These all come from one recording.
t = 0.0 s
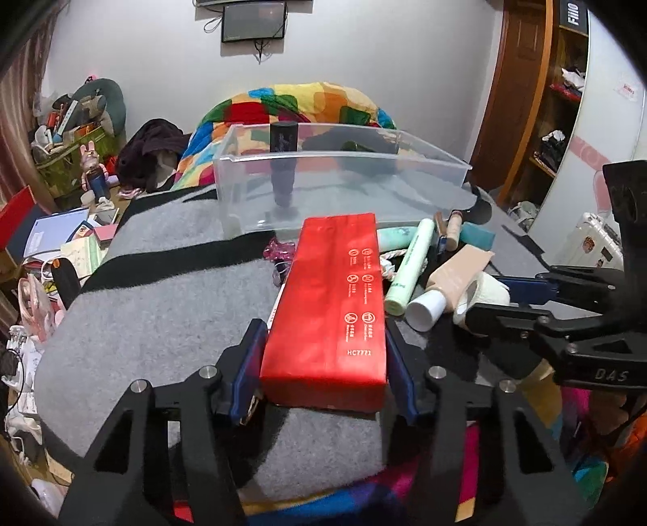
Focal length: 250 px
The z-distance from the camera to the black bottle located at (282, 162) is 18.0 cm.
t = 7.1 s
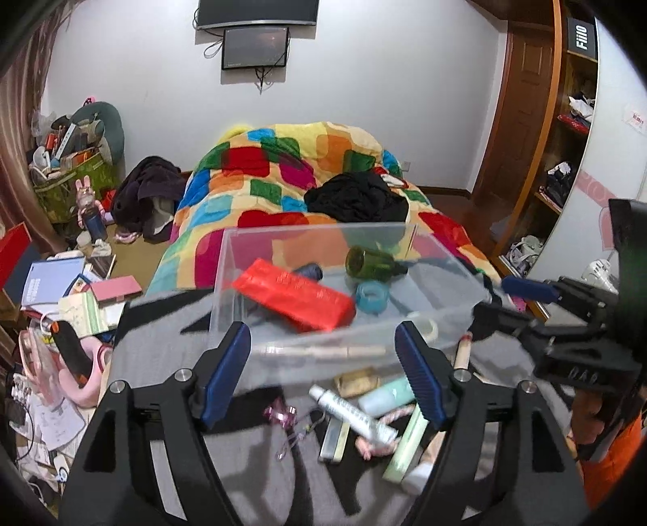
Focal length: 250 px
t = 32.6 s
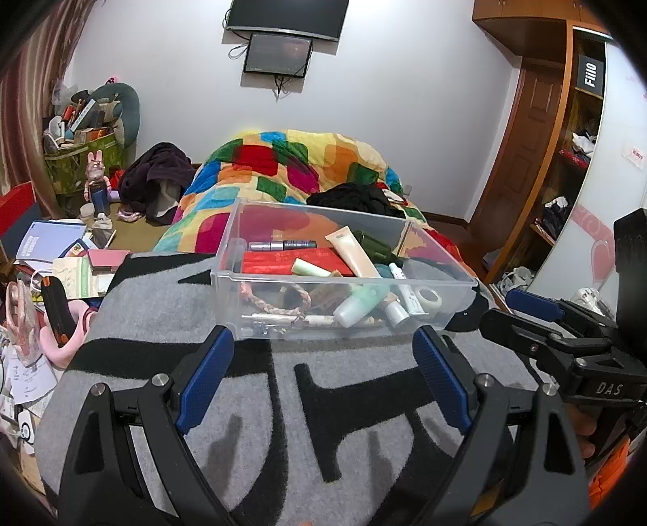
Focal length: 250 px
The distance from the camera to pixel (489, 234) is 198.1 cm.
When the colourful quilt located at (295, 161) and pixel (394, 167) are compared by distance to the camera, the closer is the colourful quilt located at (295, 161).
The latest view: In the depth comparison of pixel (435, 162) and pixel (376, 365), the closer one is pixel (376, 365).
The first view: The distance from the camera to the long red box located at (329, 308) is 11.9 cm.
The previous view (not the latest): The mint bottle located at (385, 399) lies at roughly 18.4 cm from the camera.
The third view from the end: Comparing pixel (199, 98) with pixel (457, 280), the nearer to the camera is pixel (457, 280).
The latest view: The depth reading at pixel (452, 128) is 169.9 cm.
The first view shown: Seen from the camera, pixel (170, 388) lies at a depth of 6.6 cm.
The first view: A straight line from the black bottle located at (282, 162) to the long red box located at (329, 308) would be 12.1 cm long.
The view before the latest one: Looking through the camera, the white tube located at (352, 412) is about 17.1 cm away.
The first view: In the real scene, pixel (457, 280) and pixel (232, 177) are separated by 19.1 cm, point to point.
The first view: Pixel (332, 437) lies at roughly 9.6 cm from the camera.
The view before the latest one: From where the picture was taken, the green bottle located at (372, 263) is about 29.8 cm away.
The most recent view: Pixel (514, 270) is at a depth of 128.7 cm.
